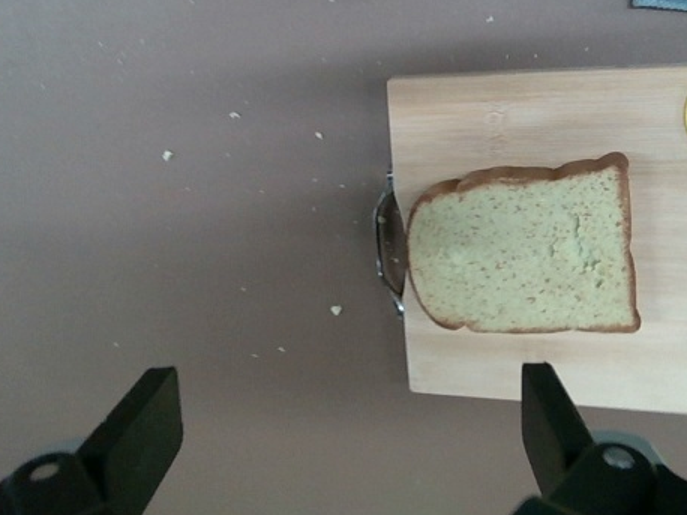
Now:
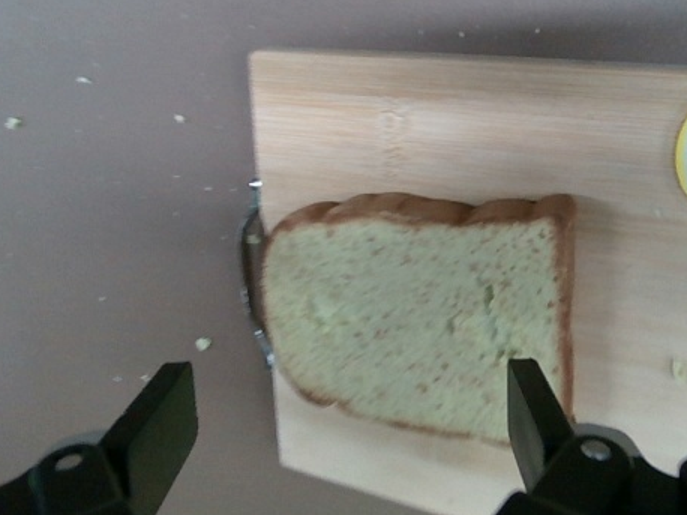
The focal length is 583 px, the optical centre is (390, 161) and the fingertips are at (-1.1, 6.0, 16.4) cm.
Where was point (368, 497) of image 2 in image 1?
[479, 405]
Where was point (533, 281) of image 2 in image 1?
[606, 210]
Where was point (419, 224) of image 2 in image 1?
[526, 183]
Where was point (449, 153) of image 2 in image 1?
[536, 135]
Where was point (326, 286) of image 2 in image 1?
[458, 237]
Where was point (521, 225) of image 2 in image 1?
[595, 174]
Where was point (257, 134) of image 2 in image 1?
[392, 138]
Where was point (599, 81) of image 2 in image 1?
[633, 77]
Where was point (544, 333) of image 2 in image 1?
[615, 244]
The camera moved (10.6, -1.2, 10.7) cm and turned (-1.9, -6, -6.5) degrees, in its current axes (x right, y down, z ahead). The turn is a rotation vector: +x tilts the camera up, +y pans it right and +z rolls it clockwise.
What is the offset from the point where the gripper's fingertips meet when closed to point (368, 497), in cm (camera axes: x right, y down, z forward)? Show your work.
In image 1: (479, 405)
Lens distortion: small
Without the rotation = (479, 405) rotated by (1.9, 6, 6.5) degrees = (513, 399)
Shift in x = 513 - 368 = 145 px
Pixels from centre = 513 - 390 = 123 px
Depth = (focal length * move right - pixels from centre * move ahead) / shift = (583 * 10.6 - 123 * 10.7) / 145 = (6179.8 - 1316.1) / 145 = 4863.7 / 145 = 33.5 cm
Right of the camera ~ -1.3 cm
Down from the camera ~ 19.5 cm
From the fingertips = (right, down, depth) - fingertips = (-1.3, 19.5, 33.5) - (-1.1, 6.0, 16.4) = (-0.2, 13.5, 17.1) cm
Between the fingers? no
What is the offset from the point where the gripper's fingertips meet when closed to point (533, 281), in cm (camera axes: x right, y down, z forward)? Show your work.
In image 1: (606, 210)
Lens distortion: small
Without the rotation = (606, 210) rotated by (1.9, 6, 6.5) degrees = (671, 221)
Shift in x = 671 - 533 = 138 px
Pixels from centre = 671 - 390 = 281 px
Depth = (focal length * move right - pixels from centre * move ahead) / shift = (583 * 10.6 - 281 * 10.7) / 138 = (6179.8 - 3006.7) / 138 = 3173.1 / 138 = 23.0 cm
Right of the camera = (x - centre x) * depth / focal length = (533 - 390) * 23.0 / 583 = 5.6 cm
Down from the camera = (y - centre y) * depth / focal length = (281 - 161) * 23.0 / 583 = 4.7 cm
From the fingertips = (right, down, depth) - fingertips = (5.6, 4.7, 23.0) - (-1.1, 6.0, 16.4) = (6.7, -1.3, 6.6) cm
Between the fingers? no
